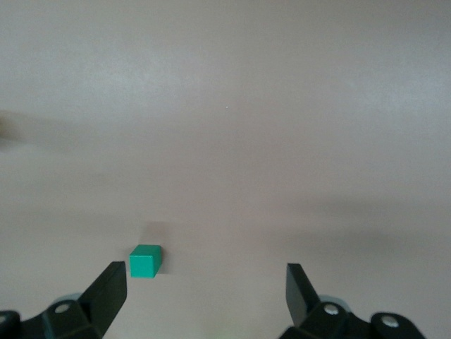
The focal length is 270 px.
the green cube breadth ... 6.3 centimetres.
